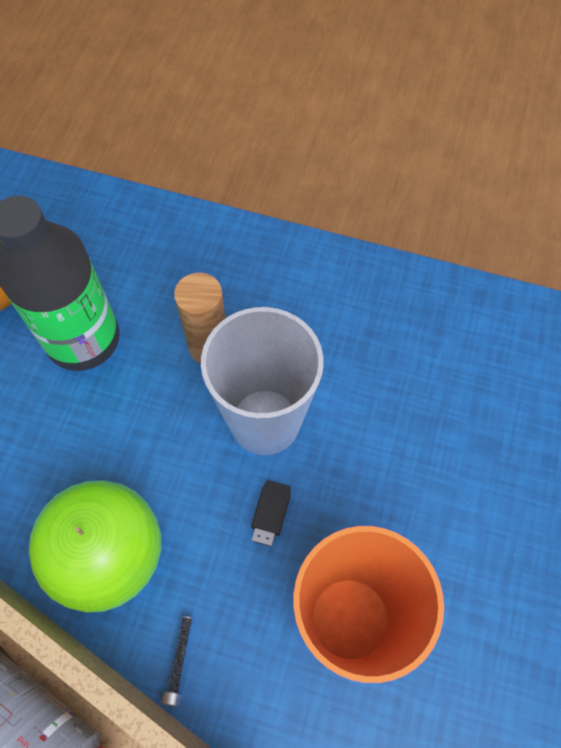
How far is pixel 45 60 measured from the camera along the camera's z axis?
1.524m

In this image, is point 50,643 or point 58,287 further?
point 58,287

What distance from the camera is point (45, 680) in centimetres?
45.3

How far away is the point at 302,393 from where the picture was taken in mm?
494

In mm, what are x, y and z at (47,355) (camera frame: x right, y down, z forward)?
(-178, -14, 541)

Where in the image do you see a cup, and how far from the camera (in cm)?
[262, 375], 51.5 cm

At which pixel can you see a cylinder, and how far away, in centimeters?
(199,310), 47.5 centimeters

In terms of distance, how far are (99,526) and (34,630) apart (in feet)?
0.217

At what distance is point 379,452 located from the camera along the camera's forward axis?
1.704ft

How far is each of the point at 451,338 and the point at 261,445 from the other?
18.1 cm

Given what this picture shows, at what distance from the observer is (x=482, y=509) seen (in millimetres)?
503

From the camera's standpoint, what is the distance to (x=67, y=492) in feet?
1.451

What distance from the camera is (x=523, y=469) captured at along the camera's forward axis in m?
0.515

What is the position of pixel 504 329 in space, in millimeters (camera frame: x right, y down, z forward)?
(177, -36, 561)

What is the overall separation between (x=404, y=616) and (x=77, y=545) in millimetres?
201

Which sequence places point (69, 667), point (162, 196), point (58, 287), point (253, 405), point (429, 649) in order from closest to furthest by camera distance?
1. point (429, 649)
2. point (69, 667)
3. point (58, 287)
4. point (253, 405)
5. point (162, 196)

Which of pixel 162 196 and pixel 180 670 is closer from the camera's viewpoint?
pixel 180 670

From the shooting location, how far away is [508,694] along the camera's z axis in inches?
17.87
